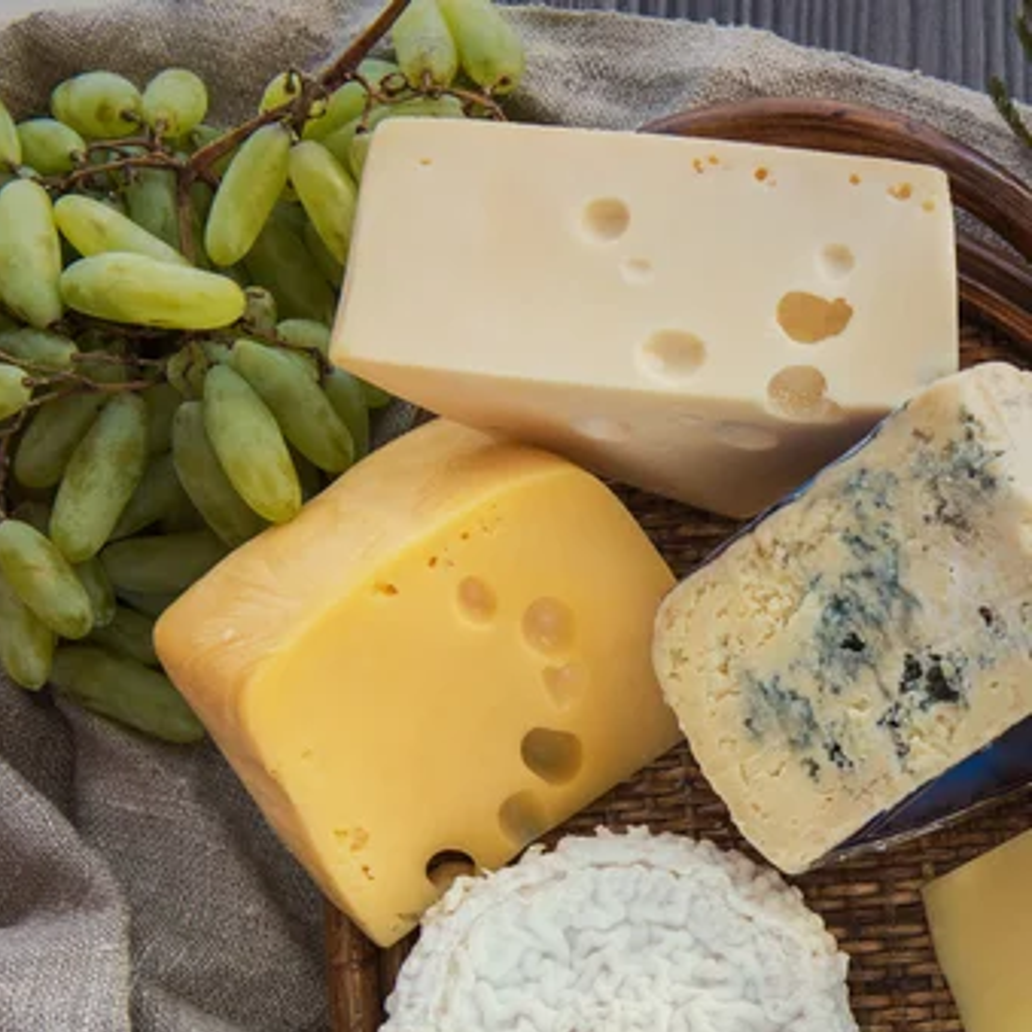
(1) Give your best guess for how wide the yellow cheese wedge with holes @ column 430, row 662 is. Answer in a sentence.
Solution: The yellow cheese wedge with holes @ column 430, row 662 measures 9.7 centimeters across.
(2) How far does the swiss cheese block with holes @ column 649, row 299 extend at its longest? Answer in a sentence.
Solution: The actual length of the swiss cheese block with holes @ column 649, row 299 is close to 12.3 centimeters.
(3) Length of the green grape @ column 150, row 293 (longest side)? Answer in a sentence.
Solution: Based on the photo, the length of the green grape @ column 150, row 293 is estimated at 3.6 centimeters.
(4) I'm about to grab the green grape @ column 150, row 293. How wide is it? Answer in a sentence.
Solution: Side to side, the width of the green grape @ column 150, row 293 is about 1.5 centimeters.
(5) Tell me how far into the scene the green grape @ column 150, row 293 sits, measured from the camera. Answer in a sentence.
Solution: The camera is separated from the green grape @ column 150, row 293 by 62.8 centimeters.
